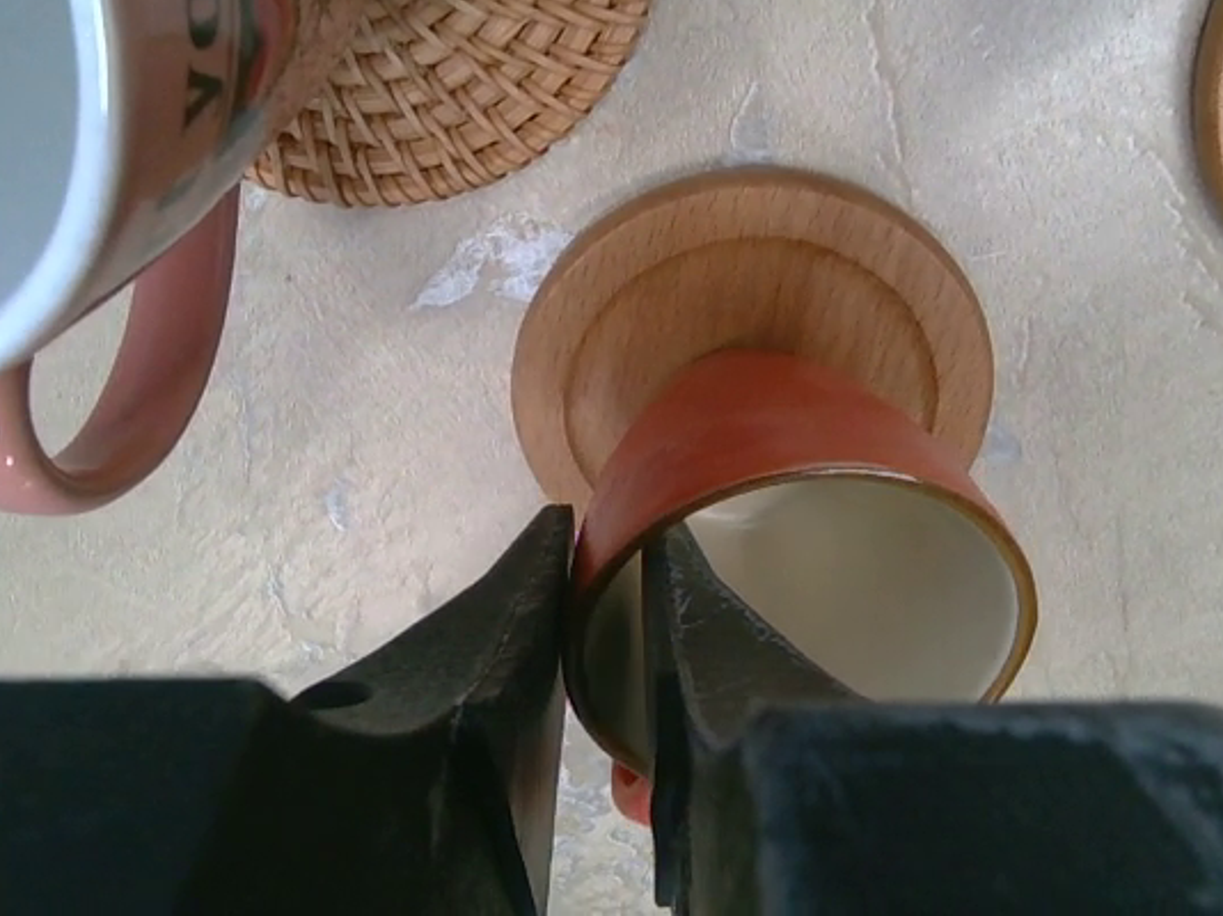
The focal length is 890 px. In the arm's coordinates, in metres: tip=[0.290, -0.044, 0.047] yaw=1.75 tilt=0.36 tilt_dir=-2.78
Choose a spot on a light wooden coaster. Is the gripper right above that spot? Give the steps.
Light wooden coaster: pixel (750, 287)
Spot straight below the gripper: (610, 523)
Offset right in the image ≈ 0.022 m
Offset up in the image ≈ 0.033 m
Image right, in the arm's axes = (cos(yaw), sin(yaw)) = (cos(1.75), sin(1.75)) = (-0.178, 0.984)
Image up, in the arm's axes = (-sin(yaw), cos(yaw)) = (-0.984, -0.178)
Move = offset right * image right + offset up * image up = 0.022 * (-0.178, 0.984) + 0.033 * (-0.984, -0.178) = (-0.036, 0.016) m
Goal = tip + move = (0.290, -0.044) + (-0.036, 0.016) = (0.254, -0.028) m
Distance to move = sqrt((-0.036)^2 + 0.016^2) = 0.039 m
Lined up (within 0.02 m)? 0.039 >= 0.02, so no
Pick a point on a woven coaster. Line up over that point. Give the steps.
Woven coaster: pixel (486, 1)
Spot straight below the gripper: (610, 523)
Offset right in the image ≈ -0.020 m
Offset up in the image ≈ 0.079 m
Image right, in the arm's axes = (cos(yaw), sin(yaw)) = (cos(1.75), sin(1.75)) = (-0.178, 0.984)
Image up, in the arm's axes = (-sin(yaw), cos(yaw)) = (-0.984, -0.178)
Move = offset right * image right + offset up * image up = -0.020 * (-0.178, 0.984) + 0.079 * (-0.984, -0.178) = (-0.074, -0.034) m
Goal = tip + move = (0.290, -0.044) + (-0.074, -0.034) = (0.216, -0.078) m
Distance to move = sqrt((-0.074)^2 + (-0.034)^2) = 0.081 m
Lined up already (within 0.02 m)? 0.081 >= 0.02, so no
